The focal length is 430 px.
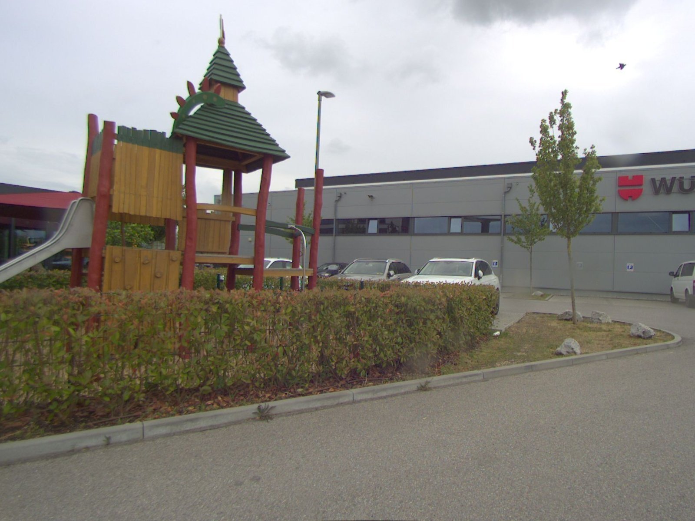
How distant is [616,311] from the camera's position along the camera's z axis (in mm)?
13561

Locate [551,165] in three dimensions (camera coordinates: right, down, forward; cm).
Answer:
(537, -240, 1096)

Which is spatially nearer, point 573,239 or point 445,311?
point 445,311

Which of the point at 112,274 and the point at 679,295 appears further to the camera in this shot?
the point at 679,295

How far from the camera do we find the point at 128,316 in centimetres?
406

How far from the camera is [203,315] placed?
4.15 m

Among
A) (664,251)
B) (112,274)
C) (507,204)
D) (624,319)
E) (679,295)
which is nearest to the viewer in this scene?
(112,274)

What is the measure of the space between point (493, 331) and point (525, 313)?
445 cm

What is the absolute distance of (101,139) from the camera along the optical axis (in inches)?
244

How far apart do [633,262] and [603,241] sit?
184 centimetres

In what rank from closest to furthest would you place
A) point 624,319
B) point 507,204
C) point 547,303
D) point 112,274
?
point 112,274
point 624,319
point 547,303
point 507,204

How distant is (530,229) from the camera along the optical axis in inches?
833

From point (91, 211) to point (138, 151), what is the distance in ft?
3.46

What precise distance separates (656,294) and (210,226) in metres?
23.5

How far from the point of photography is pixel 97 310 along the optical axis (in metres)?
3.77

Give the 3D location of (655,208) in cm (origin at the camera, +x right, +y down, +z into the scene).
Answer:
(1645, -265, 2198)

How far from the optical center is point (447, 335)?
6526 mm

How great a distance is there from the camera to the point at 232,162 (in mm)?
8585

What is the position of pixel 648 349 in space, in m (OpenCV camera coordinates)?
(5.48, 1.57, 7.49)

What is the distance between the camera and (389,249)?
96.6 feet

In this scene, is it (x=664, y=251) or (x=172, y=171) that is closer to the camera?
(x=172, y=171)

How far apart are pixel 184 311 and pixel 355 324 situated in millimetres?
1923

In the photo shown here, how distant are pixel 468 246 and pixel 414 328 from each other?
22.3 meters
